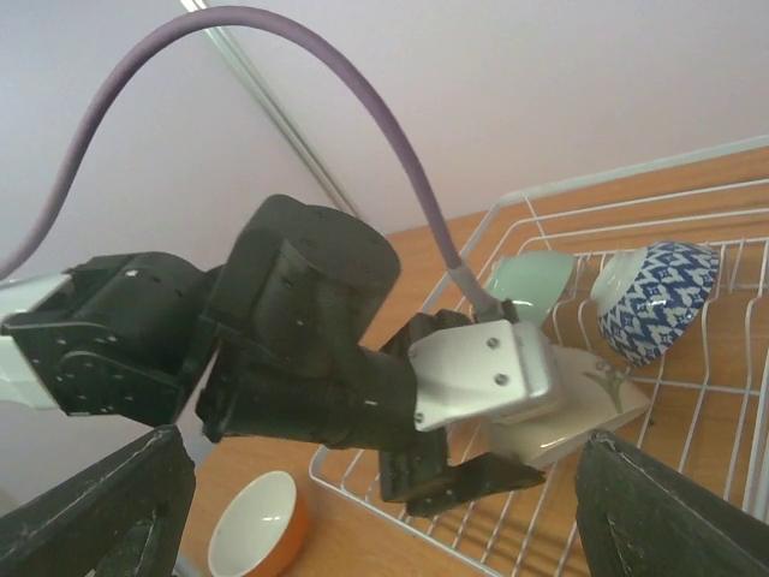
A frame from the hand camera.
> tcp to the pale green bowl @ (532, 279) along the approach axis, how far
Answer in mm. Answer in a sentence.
Along the tool axis, the pale green bowl @ (532, 279) sits beyond the tool tip by 334 mm.
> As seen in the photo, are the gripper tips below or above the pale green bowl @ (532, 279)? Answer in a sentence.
The gripper tips appear below the pale green bowl @ (532, 279) in the photo.
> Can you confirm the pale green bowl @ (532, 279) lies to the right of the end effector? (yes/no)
Yes.
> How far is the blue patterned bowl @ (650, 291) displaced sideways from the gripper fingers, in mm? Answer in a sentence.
The left/right gap between the gripper fingers and the blue patterned bowl @ (650, 291) measures 198 mm right.
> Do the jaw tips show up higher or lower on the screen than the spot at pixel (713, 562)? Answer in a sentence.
The jaw tips are higher in the image.
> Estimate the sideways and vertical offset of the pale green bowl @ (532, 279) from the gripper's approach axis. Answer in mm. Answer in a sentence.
The in-plane displacement from the gripper axis to the pale green bowl @ (532, 279) amounts to 140 mm right and 118 mm down.
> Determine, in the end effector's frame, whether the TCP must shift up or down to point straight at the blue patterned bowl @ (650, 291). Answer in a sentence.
For pointing at the blue patterned bowl @ (650, 291), the required vertical shift in the gripper's frame is down.
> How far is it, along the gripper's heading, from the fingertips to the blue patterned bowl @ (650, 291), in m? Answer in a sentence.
In the pointing direction, the distance still to close between the jaws and the blue patterned bowl @ (650, 291) is 0.244 m.
